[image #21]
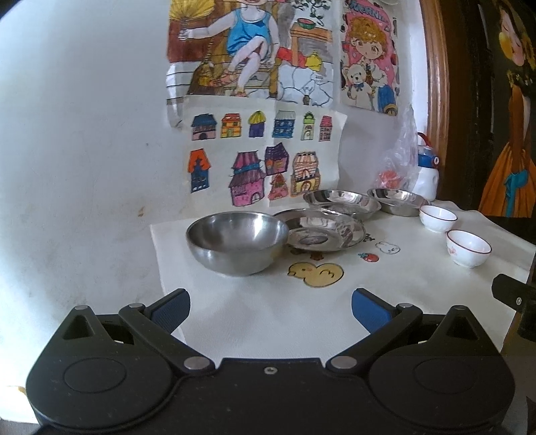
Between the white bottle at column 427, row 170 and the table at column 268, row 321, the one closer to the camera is the table.
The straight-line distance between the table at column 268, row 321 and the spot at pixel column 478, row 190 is 101 cm.
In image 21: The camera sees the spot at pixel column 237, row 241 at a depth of 33 cm.
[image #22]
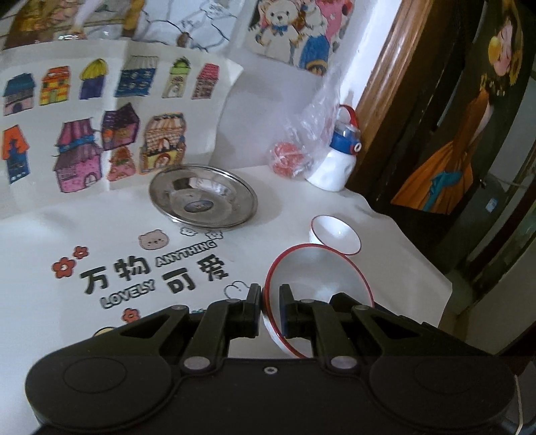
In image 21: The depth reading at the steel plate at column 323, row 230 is 43 cm.
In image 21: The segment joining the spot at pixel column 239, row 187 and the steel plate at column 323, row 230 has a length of 19 cm.
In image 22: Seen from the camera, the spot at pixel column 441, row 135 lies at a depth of 70 cm.
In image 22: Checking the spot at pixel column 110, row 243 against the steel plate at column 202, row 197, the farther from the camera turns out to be the steel plate at column 202, row 197.
